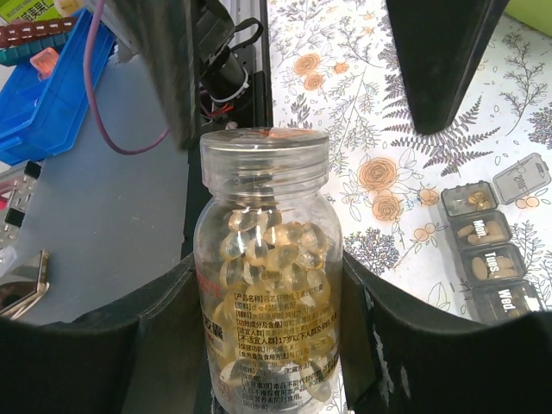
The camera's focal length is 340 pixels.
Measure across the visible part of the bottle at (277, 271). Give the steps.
True span ≈ 4.6 cm
Edges: (197, 271), (341, 271)
Apparent span = 341 − 197 = 144 px
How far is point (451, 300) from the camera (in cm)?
27.4
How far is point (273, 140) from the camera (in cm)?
9.0
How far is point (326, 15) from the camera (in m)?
0.502
